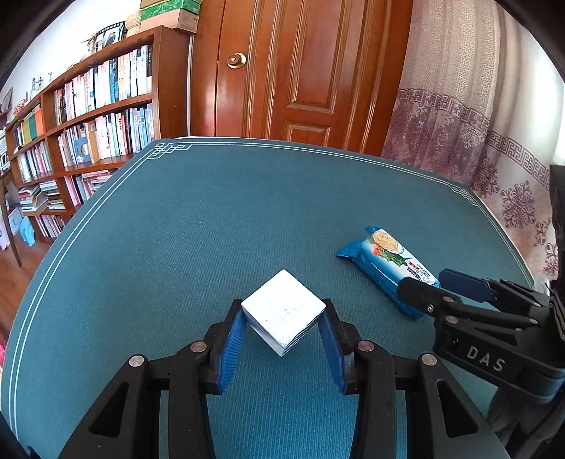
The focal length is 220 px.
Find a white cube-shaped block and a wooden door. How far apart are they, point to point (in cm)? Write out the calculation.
White cube-shaped block: pixel (284, 313), depth ≈ 9.9 cm
Wooden door: pixel (300, 71), depth ≈ 62.0 cm
Difference in the image plane ≈ 70.5 cm
Depth difference = 62.0 - 9.9 = 52.1 cm
Distance = √(difference in the image plane² + depth difference²) = √(70.5² + 52.1²) = 87.7 cm
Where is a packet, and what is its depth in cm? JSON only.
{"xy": [385, 263], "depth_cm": 16.3}
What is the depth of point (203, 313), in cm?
14.2
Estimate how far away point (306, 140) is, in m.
0.824
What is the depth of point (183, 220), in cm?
20.5
